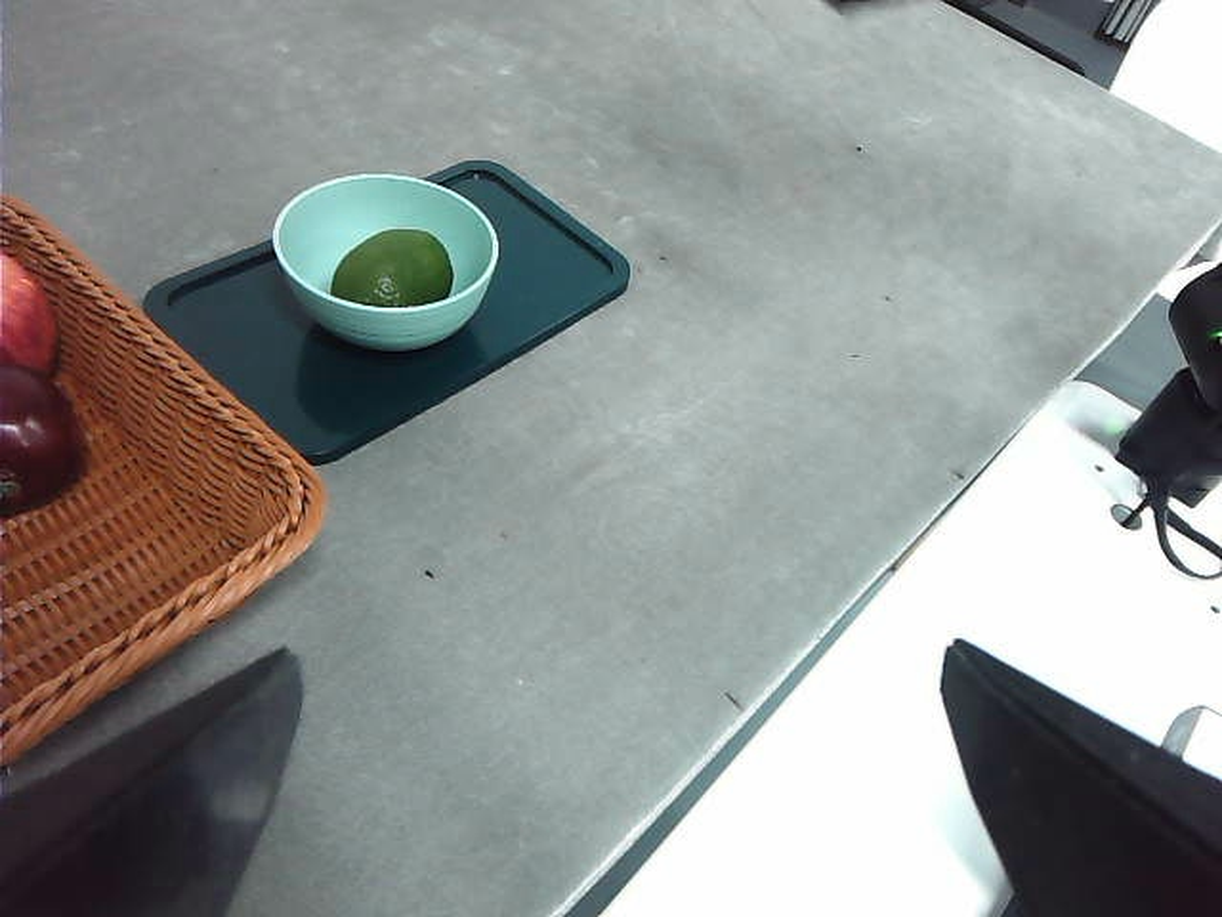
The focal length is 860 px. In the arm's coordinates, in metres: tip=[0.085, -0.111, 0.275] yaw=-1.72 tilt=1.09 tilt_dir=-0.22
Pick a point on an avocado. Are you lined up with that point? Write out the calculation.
Avocado: at (392, 268)
Where the gripper would land, going straight down: below the picture
Offset right in the picture ≈ -0.107 m
Offset up in the picture ≈ 0.348 m
Picture right, in the arm's axes = (cos(yaw), sin(yaw)) = (cos(-1.72), sin(-1.72)) = (-0.149, -0.989)
Picture up, in the arm's axes = (-sin(yaw), cos(yaw)) = (0.989, -0.149)
Move = offset right * picture right + offset up * picture up = -0.107 * (-0.149, -0.989) + 0.348 * (0.989, -0.149) = (0.360, 0.054) m
Target = tip + move = (0.085, -0.111) + (0.360, 0.054) = (0.445, -0.057) m
Length of the move = sqrt(0.360^2 + 0.054^2) = 0.364 m
Lined up (within 0.02 m)? 0.364 >= 0.02, so no
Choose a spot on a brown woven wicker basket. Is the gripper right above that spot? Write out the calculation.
Brown woven wicker basket: at (174, 516)
Where the gripper would land, going straight down: below the picture
Offset right in the picture ≈ -0.182 m
Offset up in the picture ≈ 0.193 m
Picture right, in the arm's axes = (cos(yaw), sin(yaw)) = (cos(-1.72), sin(-1.72)) = (-0.149, -0.989)
Picture up, in the arm's axes = (-sin(yaw), cos(yaw)) = (0.989, -0.149)
Move = offset right * picture right + offset up * picture up = -0.182 * (-0.149, -0.989) + 0.193 * (0.989, -0.149) = (0.218, 0.151) m
Target = tip + move = (0.085, -0.111) + (0.218, 0.151) = (0.303, 0.040) m
Length of the move = sqrt(0.218^2 + 0.151^2) = 0.265 m
Lined up (within 0.02 m)? 0.265 >= 0.02, so no
